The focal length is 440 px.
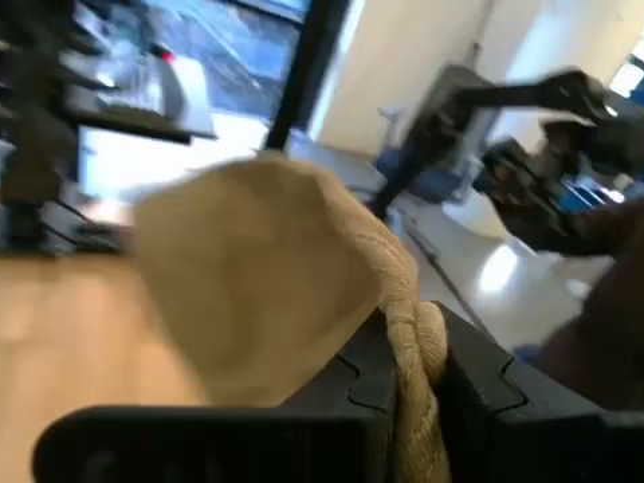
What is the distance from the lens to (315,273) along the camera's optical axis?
0.477 ft

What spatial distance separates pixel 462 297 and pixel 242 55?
2502mm

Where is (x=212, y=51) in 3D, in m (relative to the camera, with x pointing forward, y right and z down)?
(3.423, -0.832, -1.459)

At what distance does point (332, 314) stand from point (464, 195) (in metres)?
2.837

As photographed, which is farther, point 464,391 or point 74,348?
point 74,348

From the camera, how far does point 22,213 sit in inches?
29.07

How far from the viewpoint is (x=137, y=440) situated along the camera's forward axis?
0.036 meters

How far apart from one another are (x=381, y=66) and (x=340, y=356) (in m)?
3.672

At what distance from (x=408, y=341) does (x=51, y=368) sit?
0.667 metres

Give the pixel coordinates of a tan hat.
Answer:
[262,269]

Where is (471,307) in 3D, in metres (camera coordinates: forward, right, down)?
(2.618, 0.930, 0.413)

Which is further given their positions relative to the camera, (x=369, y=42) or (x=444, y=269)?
(x=369, y=42)

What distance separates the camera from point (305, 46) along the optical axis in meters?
0.719

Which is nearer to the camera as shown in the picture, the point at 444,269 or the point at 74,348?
the point at 74,348

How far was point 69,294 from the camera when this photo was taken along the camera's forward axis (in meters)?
0.716

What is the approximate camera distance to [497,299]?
280.2 cm

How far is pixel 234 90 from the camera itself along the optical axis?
136.04 inches

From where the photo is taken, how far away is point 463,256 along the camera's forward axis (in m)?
3.119
